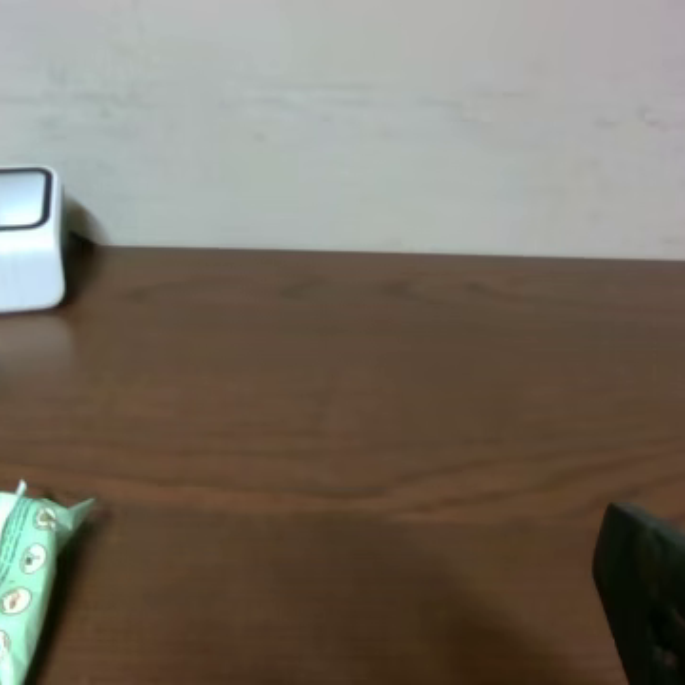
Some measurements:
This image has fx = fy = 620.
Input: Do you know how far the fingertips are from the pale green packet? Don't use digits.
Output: eight inches
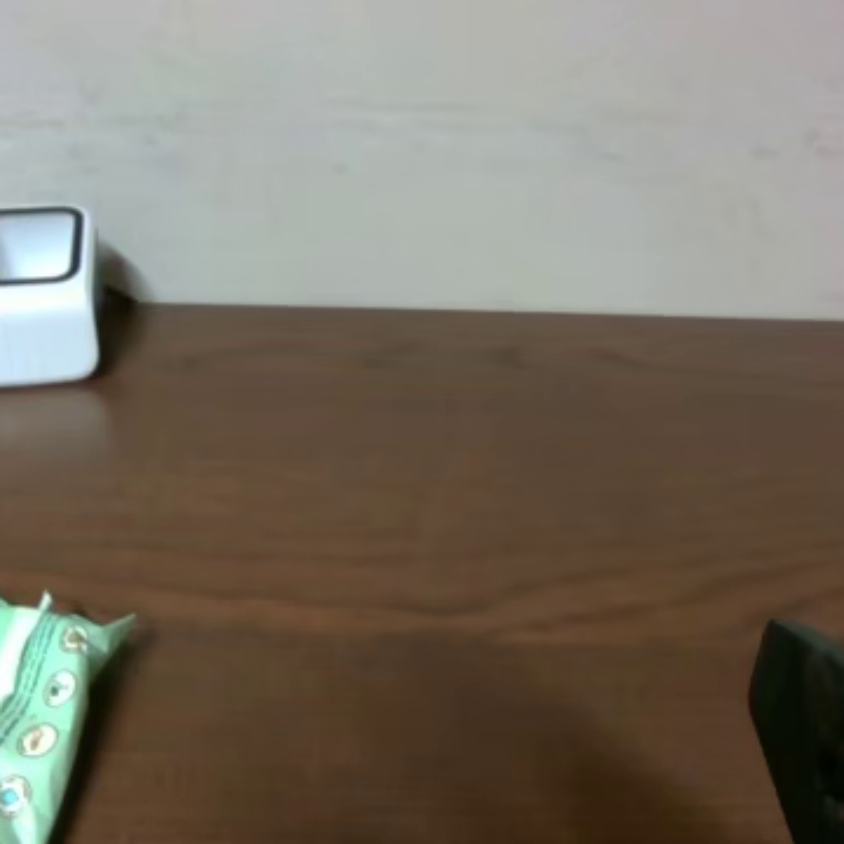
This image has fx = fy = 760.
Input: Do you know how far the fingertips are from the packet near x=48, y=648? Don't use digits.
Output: eight inches
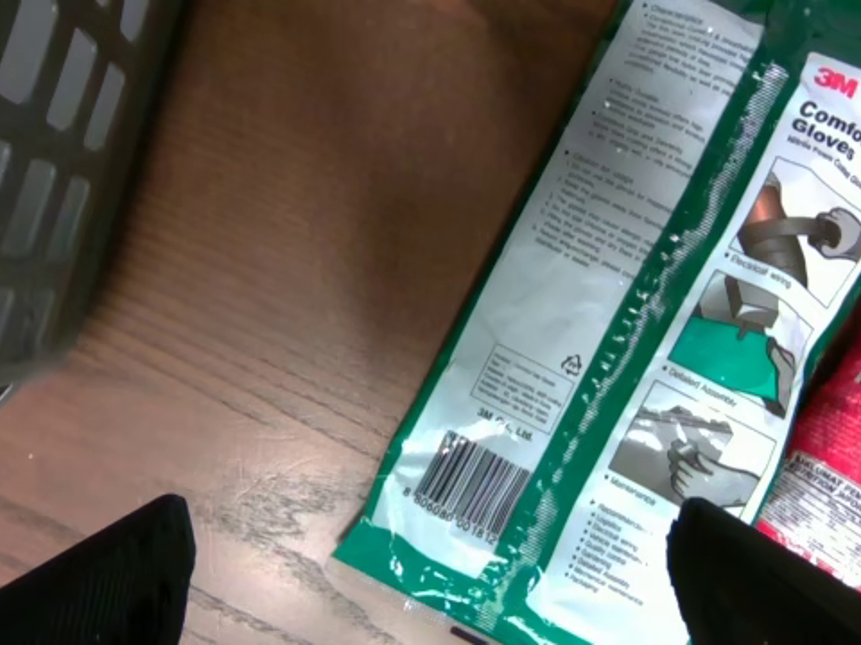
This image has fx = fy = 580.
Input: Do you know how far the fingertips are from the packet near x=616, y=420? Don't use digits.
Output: six inches
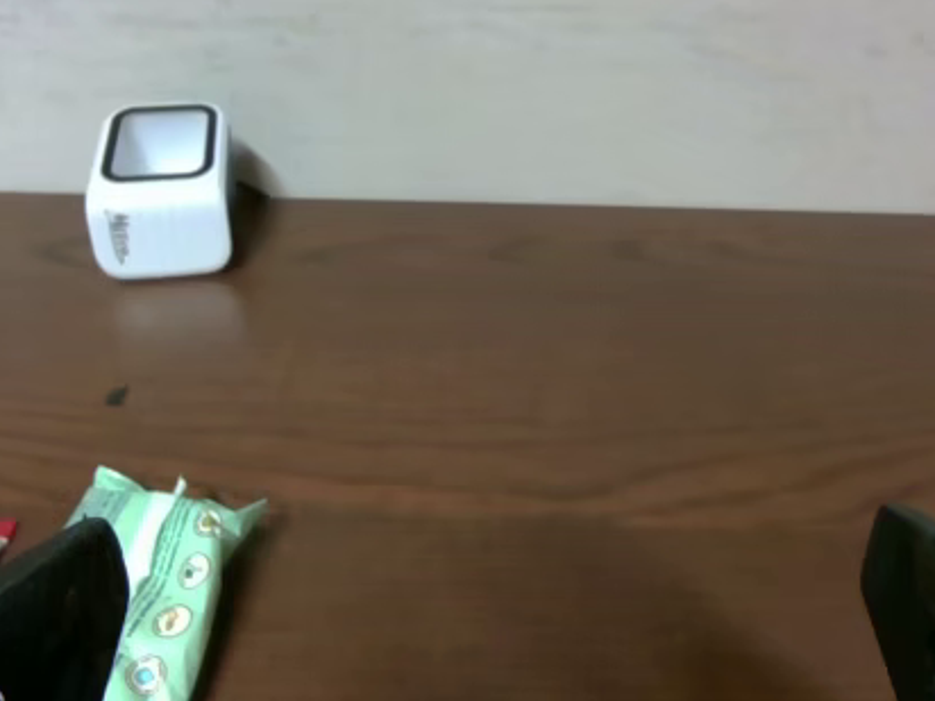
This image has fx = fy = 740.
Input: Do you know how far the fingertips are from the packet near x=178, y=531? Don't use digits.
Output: eight inches
